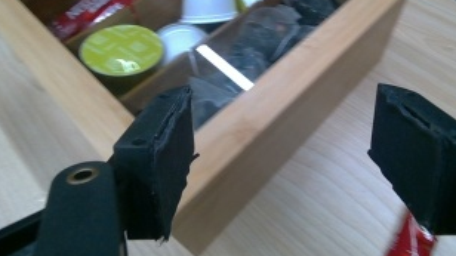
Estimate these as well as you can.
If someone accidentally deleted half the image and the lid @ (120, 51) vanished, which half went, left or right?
Left
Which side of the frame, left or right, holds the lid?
Left
